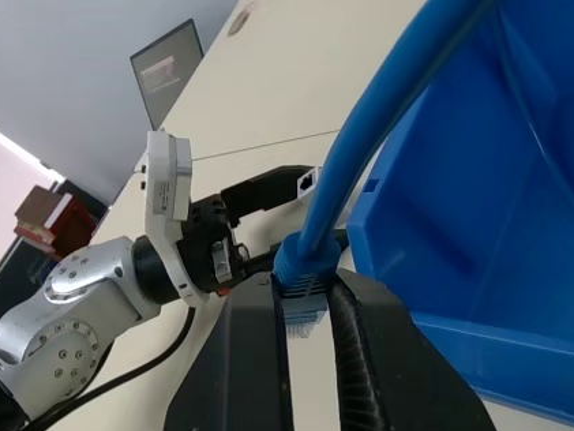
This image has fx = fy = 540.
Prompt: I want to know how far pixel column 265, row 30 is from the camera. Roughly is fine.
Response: 68 cm, roughly.

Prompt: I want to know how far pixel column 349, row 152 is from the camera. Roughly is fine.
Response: 7 cm, roughly.

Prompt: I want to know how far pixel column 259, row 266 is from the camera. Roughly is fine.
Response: 35 cm, roughly.

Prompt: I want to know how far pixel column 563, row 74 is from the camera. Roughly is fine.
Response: 26 cm, roughly.

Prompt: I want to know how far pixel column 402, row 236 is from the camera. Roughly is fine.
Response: 21 cm, roughly.

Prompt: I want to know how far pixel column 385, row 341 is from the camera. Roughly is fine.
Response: 7 cm, roughly.

